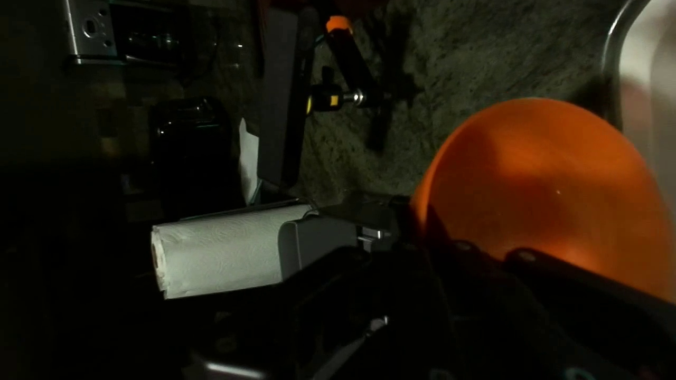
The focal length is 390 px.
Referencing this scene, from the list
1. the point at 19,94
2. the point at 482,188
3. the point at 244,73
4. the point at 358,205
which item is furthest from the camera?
the point at 19,94

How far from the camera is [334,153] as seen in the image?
680 millimetres

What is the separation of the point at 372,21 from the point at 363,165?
21.1 cm

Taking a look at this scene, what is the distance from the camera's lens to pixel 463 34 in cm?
42.8

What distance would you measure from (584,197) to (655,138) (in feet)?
0.608

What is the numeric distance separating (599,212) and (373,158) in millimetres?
419

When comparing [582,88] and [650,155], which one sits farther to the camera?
[582,88]

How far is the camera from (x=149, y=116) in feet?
3.895

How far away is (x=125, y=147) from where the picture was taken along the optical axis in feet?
5.025

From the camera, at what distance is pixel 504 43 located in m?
0.392

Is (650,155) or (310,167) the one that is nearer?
(650,155)

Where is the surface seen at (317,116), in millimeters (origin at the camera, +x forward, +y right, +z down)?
(707, -44, -137)

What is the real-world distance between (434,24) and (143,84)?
1465mm

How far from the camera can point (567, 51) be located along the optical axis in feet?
1.133

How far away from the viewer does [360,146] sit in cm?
61.4

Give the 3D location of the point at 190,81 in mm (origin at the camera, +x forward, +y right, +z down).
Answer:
(1432, -558, -409)

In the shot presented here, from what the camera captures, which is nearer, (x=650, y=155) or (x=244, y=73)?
(x=650, y=155)

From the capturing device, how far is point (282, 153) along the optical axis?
0.370 m

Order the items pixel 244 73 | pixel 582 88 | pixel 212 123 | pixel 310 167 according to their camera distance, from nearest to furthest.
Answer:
1. pixel 582 88
2. pixel 310 167
3. pixel 244 73
4. pixel 212 123

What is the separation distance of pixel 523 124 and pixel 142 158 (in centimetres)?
164.3

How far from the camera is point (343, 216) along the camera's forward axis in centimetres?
47.3

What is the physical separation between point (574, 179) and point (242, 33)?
0.934 metres

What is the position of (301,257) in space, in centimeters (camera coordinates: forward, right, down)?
(49.7, -5.1, 8.5)
